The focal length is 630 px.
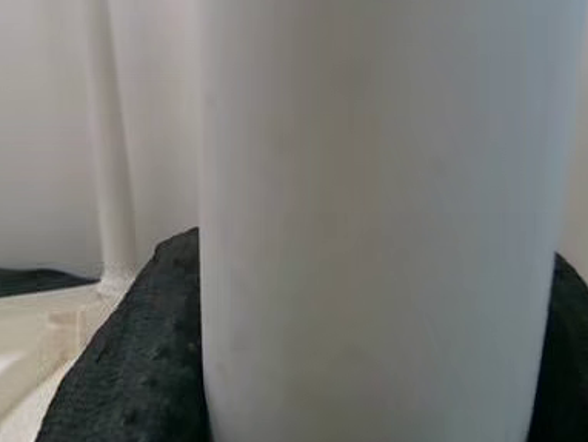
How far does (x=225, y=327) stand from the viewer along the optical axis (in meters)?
0.060

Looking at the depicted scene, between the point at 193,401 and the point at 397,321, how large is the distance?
2.2 centimetres

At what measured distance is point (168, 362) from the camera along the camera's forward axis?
0.205ft

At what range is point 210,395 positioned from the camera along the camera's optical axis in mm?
64

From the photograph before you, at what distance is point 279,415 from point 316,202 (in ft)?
0.066

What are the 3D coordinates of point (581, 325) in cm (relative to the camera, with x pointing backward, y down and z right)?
(-6.7, 1.1, 3.1)

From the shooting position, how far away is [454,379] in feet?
0.188

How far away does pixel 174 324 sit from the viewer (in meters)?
0.067

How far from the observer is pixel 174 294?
0.232 feet

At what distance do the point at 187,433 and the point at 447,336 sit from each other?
0.026 metres

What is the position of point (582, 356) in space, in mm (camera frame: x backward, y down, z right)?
(-64, 14, 29)

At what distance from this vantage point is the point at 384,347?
0.183 ft

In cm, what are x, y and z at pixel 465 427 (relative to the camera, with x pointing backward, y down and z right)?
(-5.9, 1.9, 1.6)

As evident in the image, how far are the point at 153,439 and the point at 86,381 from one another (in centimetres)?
1.0

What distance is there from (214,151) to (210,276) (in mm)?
12

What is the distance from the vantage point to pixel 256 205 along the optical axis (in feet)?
0.186

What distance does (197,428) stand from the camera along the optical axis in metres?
0.063
